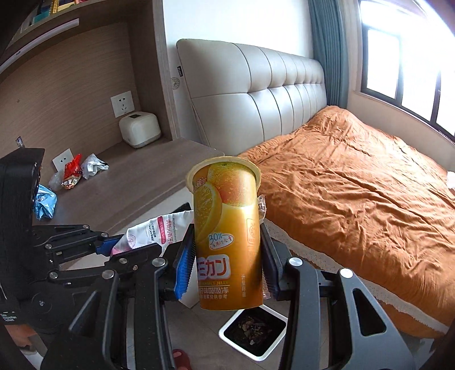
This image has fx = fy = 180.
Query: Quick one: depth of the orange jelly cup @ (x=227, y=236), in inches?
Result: It's about 3.5 inches away.
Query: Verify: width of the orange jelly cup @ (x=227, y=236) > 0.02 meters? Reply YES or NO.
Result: YES
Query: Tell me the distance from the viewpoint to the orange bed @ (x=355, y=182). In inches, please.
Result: 27.8 inches.
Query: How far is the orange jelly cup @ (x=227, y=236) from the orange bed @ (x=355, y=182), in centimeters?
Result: Best guess: 89.8 centimeters.
